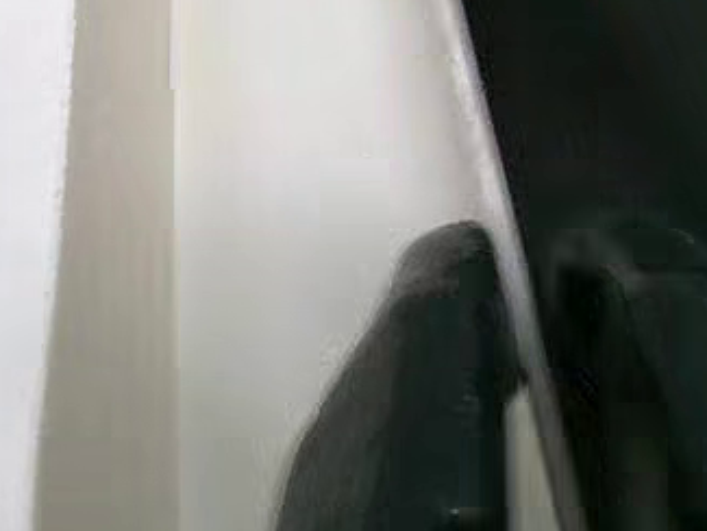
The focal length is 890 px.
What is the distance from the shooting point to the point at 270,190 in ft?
0.535

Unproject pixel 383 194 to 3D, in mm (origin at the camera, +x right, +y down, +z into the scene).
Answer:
(5, -12, 151)

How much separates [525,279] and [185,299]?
0.077 meters

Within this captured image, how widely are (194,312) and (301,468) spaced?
89 mm

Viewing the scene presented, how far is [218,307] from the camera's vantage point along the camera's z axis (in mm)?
155

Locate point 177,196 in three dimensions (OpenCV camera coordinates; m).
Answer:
(-0.033, -0.013, 0.171)

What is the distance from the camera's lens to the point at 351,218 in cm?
15.2

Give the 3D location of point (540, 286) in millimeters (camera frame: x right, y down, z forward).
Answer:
(21, 2, 99)

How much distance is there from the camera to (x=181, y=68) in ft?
0.610

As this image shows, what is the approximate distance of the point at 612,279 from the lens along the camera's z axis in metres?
0.075

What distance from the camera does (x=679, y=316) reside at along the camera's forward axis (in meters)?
0.067

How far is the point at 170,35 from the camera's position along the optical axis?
0.191 meters

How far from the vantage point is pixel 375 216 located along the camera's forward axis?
150 millimetres

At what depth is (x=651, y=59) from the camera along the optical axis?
0.158m
